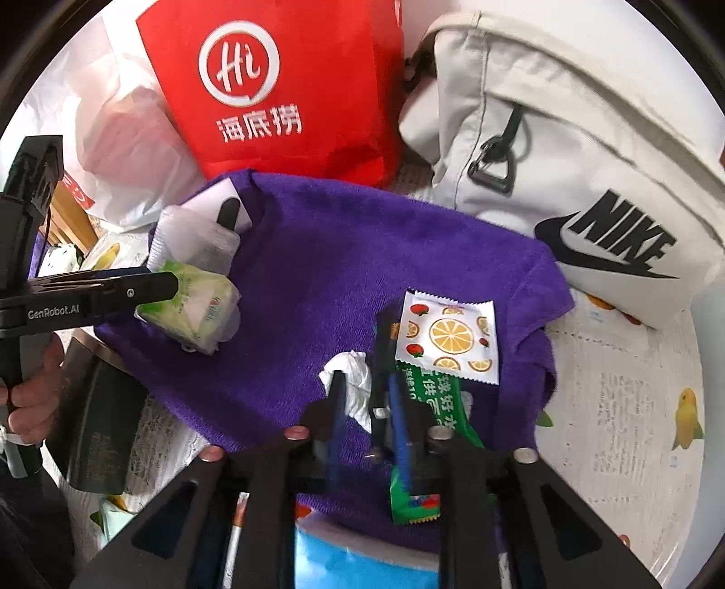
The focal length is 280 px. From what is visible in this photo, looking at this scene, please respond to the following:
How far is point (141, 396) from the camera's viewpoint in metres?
0.164

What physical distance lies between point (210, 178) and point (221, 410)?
0.889ft

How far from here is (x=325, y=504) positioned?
0.107 meters

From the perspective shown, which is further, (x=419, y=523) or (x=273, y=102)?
(x=273, y=102)

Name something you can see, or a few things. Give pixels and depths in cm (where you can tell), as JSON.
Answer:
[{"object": "fruit-print sachet", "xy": [448, 335], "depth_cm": 16.7}, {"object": "thin black rod", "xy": [380, 362], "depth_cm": 15.2}, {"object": "green sachet", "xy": [447, 398], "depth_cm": 14.5}, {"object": "purple towel", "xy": [326, 253], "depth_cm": 22.3}, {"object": "blue tissue pack", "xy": [362, 562]}, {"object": "grey sling bag", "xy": [566, 150], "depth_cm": 11.9}]

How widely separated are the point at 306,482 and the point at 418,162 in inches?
11.98

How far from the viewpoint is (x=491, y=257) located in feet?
0.620

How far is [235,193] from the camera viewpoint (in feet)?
0.715

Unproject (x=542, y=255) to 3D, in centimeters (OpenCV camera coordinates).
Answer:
(12.4, -3.8, 16.9)

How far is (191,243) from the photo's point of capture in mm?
195

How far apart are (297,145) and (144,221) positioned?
0.774 feet

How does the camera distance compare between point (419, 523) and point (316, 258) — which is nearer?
point (419, 523)

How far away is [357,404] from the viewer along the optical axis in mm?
147

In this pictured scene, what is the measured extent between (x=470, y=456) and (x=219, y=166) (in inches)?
13.33

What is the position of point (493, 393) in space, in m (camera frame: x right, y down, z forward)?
(0.075, 0.052, 0.152)

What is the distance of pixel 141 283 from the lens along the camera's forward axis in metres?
0.129

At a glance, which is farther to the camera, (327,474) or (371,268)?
(371,268)

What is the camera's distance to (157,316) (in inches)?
6.72
